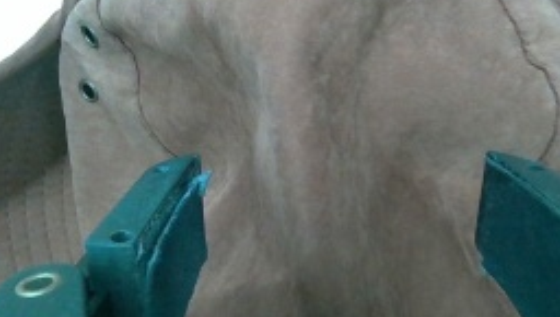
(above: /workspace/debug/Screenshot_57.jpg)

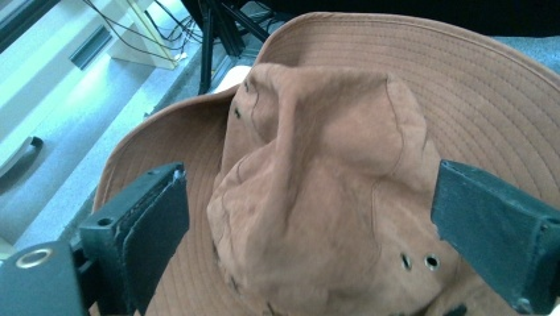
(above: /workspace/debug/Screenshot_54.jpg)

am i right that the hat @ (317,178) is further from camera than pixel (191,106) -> no
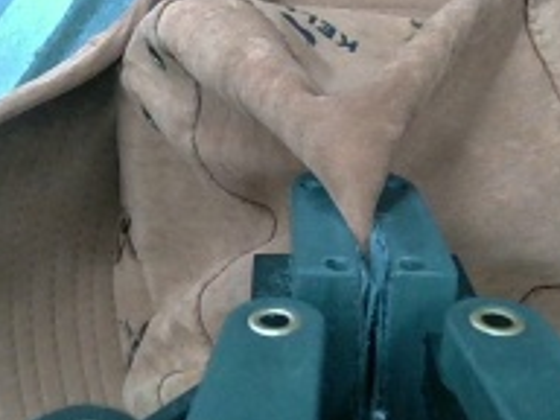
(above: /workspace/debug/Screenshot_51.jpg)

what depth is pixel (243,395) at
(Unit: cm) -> 6.4
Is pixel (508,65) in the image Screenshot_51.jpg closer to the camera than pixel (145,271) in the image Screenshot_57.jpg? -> no
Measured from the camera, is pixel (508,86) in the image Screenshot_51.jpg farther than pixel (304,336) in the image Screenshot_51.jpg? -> yes
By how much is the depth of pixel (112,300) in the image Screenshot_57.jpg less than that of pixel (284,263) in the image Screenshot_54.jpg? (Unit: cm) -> 5.1
